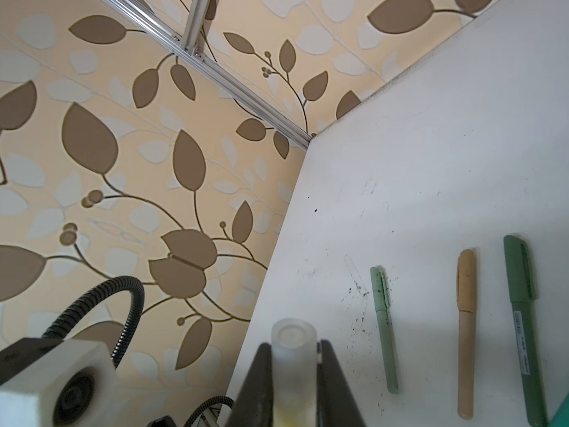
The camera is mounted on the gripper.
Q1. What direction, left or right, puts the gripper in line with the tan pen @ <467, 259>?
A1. Confirmed: right.

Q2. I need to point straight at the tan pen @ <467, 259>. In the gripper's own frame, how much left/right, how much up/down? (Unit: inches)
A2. To center the tan pen @ <467, 259> on the tool axis, the gripper moves 7.0 in to the right and 3.1 in down.

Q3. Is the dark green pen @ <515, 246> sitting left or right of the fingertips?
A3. I'd say right.

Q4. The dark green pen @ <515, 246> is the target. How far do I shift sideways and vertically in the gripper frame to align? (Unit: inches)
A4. In the gripper's own frame, pointing the fingers straight at the dark green pen @ <515, 246> calls for a shift of 8.0 in to the right and 2.1 in down.

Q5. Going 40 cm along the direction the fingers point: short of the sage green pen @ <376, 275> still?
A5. No.

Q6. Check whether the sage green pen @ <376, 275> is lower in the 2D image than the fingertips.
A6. No.

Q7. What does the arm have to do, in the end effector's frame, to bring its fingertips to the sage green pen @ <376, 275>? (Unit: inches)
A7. Go 4.4 in to the right, 5.8 in down and 8.7 in forward.

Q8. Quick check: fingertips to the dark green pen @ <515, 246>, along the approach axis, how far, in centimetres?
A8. 14.3 cm forward.

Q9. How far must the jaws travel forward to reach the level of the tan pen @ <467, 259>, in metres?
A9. I'd say 0.160 m.

